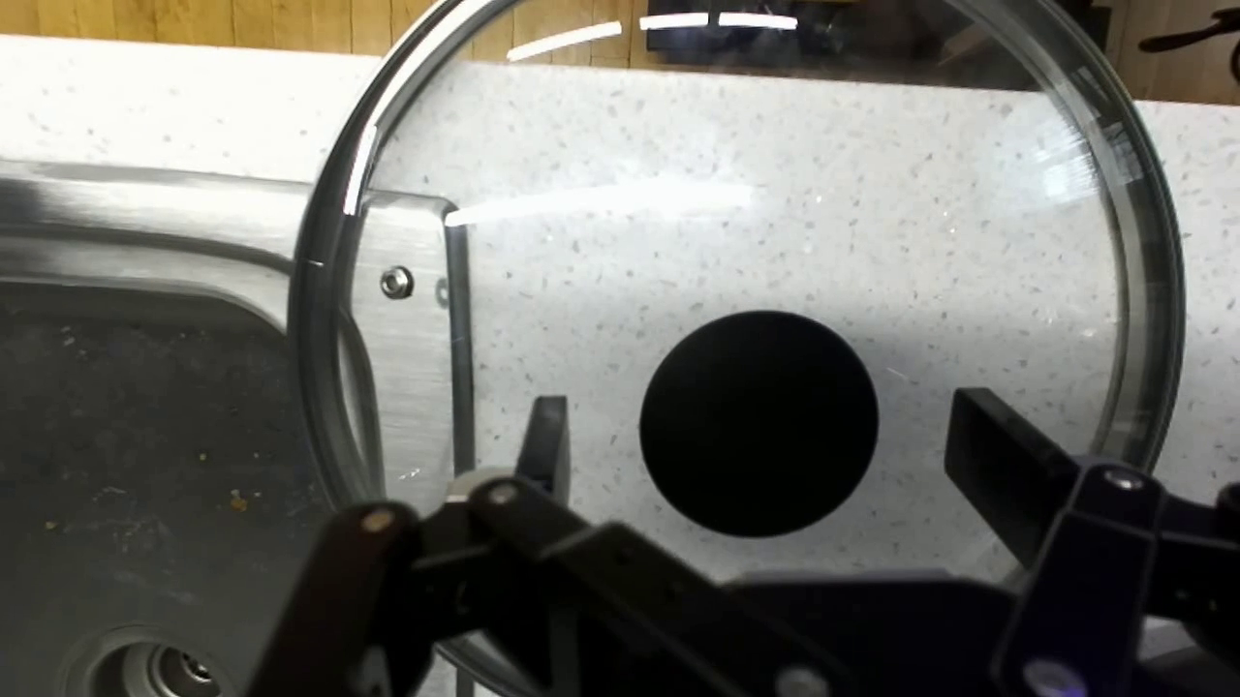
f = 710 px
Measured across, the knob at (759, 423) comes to 6 cm.
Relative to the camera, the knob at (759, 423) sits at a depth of 17 cm.
